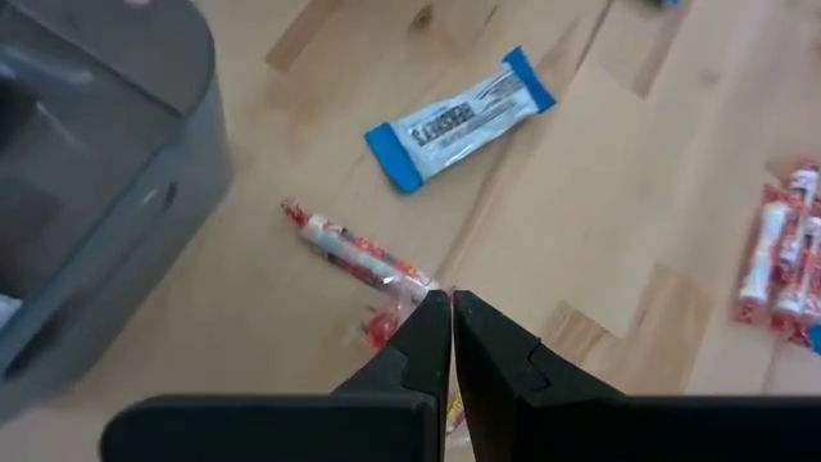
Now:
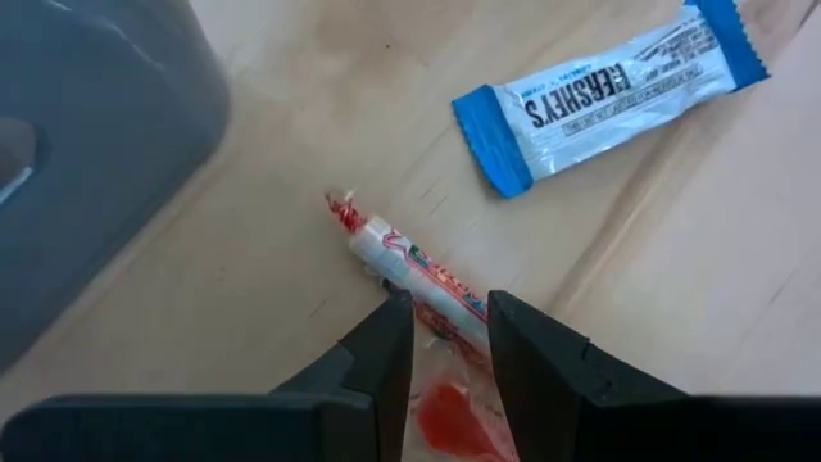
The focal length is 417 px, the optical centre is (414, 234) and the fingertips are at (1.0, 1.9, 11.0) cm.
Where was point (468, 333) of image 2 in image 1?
[387, 278]
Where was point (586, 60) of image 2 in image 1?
[447, 101]
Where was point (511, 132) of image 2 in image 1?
[405, 151]
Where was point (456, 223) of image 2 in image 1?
[376, 213]
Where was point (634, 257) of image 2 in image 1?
[496, 222]
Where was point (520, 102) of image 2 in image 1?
[408, 131]
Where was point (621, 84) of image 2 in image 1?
[469, 114]
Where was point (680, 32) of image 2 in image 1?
[500, 80]
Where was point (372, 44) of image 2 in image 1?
[306, 100]
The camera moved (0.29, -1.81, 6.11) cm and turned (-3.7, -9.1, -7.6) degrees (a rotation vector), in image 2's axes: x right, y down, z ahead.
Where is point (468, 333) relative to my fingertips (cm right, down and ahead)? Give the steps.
In image 1: (387, 278)
Lens distortion: small
Without the rotation = (387, 278) rotated by (3.7, 9.1, 7.6) degrees = (449, 251)
Disparity in y = 251 - 333 = -82 px
Pixels from centre = 251 - 234 = 17 px
Depth = (focal length * move down - pixels from centre * move ahead) / disparity = (417 * (-1.81) - 17 * 6.11) / (-82) = (-754.77 - 103.87) / (-82) = -858.64 / (-82) = 10.5 cm
Right of the camera = (x - centre x) * depth / focal length = (468 - 414) * 10.5 / 417 = 1.4 cm
Down from the camera = (y - centre y) * depth / focal length = (333 - 234) * 10.5 / 417 = 2.5 cm
From the fingertips = (right, down, depth) - fingertips = (1.4, 2.5, 10.5) - (1.0, 1.9, 11.0) = (0.4, 0.6, -0.5) cm
If I closed now, would that point be between the fingertips? yes
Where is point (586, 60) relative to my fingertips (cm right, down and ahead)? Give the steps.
In image 1: (447, 101)
Lens distortion: small
Without the rotation = (447, 101) rotated by (3.7, 9.1, 7.6) degrees = (537, 77)
Disparity in x = 537 - 586 = -49 px
Pixels from centre = 537 - 414 = 123 px
Depth = (focal length * move right - pixels from centre * move ahead) / disparity = (417 * 0.29 - 123 * 6.11) / (-49) = (120.93 - 751.53) / (-49) = -630.6 / (-49) = 12.9 cm
Right of the camera = (x - centre x) * depth / focal length = (586 - 414) * 12.9 / 417 = 5.3 cm
Down from the camera = (y - centre y) * depth / focal length = (60 - 234) * 12.9 / 417 = -5.4 cm
From the fingertips = (right, down, depth) - fingertips = (5.3, -5.4, 12.9) - (1.0, 1.9, 11.0) = (4.3, -7.3, 1.9) cm
If I closed now, would that point be between the fingertips? no
